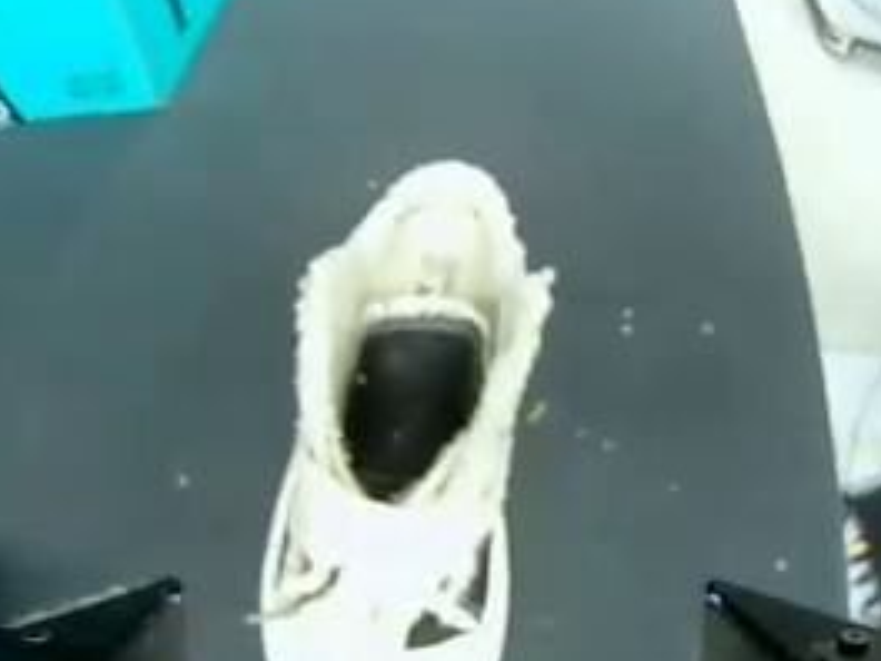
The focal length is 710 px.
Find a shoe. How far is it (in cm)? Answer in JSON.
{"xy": [425, 312], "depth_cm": 27.3}
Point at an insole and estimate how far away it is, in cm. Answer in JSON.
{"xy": [415, 382], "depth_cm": 26.3}
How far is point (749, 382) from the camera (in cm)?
33.9
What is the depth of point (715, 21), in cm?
48.7
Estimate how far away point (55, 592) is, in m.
0.29
